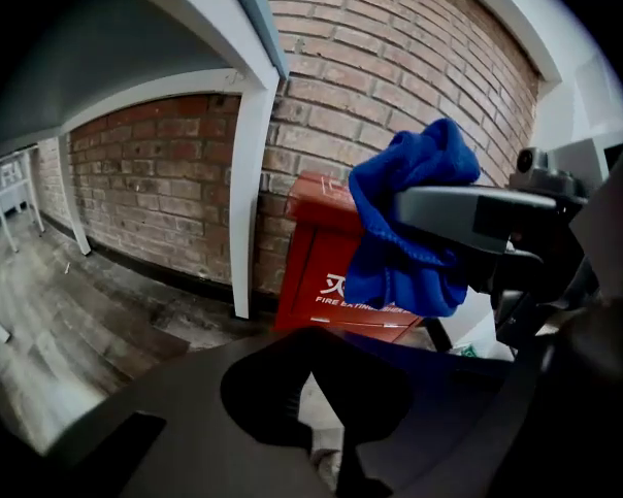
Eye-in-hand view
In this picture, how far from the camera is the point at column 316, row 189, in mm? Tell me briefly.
It's about 195 millimeters away.

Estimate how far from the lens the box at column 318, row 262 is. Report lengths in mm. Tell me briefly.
Depth: 212 millimeters.

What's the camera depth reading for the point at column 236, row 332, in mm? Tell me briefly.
About 487 millimeters.

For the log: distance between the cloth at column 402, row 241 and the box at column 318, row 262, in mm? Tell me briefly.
I'd say 133 millimeters.

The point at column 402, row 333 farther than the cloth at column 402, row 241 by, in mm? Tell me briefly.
It's 238 millimeters deeper.

